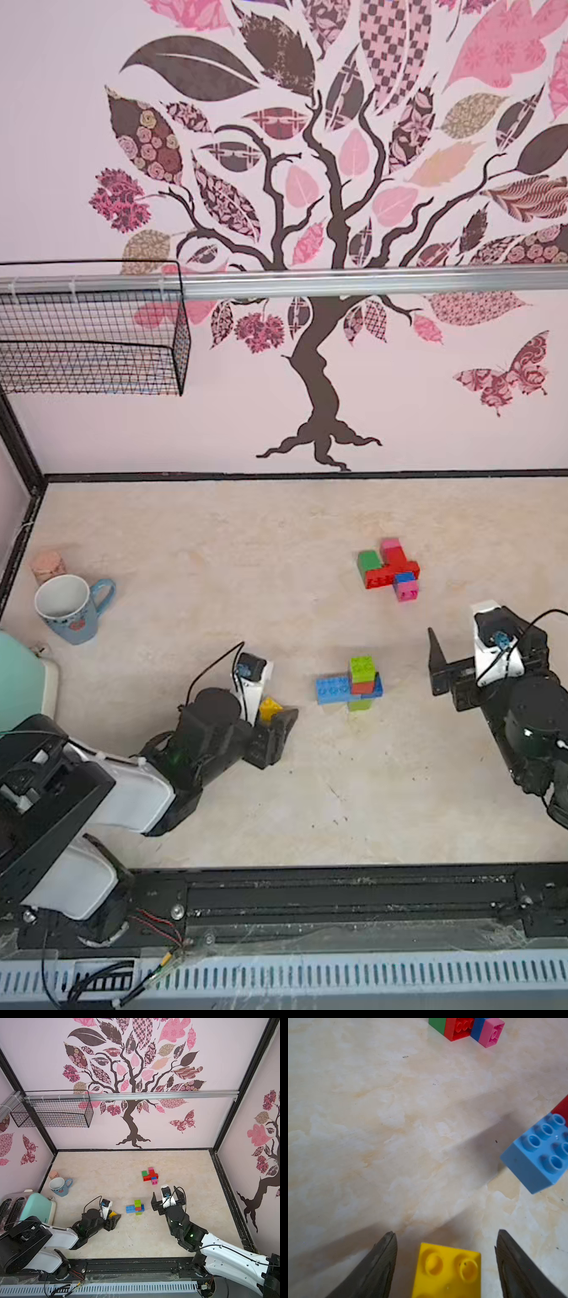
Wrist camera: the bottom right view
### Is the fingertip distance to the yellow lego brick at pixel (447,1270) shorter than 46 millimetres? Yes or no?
Yes

